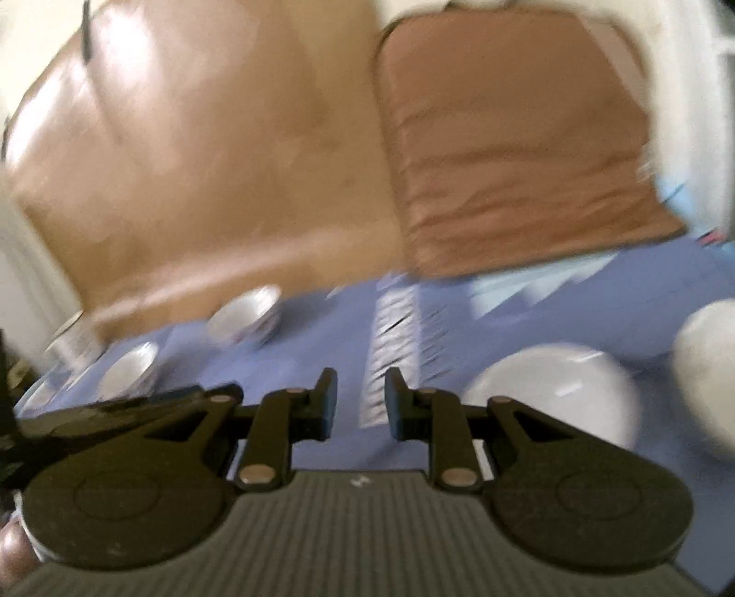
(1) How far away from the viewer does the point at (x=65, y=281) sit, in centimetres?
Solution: 55.1 cm
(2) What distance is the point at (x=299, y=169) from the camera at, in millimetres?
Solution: 409 mm
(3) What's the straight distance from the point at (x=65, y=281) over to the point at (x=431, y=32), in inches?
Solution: 32.2 in
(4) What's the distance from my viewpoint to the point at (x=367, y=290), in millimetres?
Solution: 376 mm
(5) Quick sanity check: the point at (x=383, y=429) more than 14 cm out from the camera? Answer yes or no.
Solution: Yes
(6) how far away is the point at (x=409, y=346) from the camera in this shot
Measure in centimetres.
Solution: 27.0 cm
